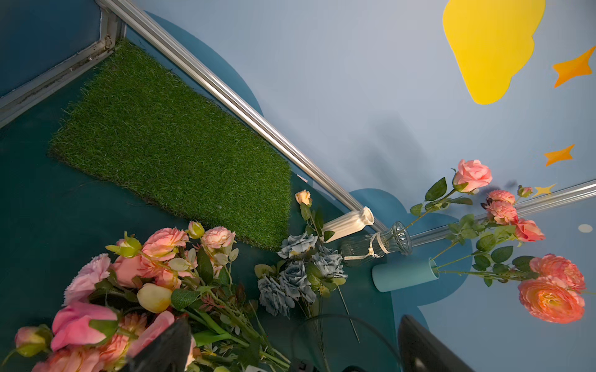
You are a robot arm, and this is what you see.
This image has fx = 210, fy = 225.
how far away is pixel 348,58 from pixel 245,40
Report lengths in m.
approx. 0.230 m
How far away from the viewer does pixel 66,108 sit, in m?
approx. 0.340 m
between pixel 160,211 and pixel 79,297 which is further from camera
pixel 160,211
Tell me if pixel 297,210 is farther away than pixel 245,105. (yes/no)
yes
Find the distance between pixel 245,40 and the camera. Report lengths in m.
approx. 0.456 m
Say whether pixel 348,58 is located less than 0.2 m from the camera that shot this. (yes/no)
no
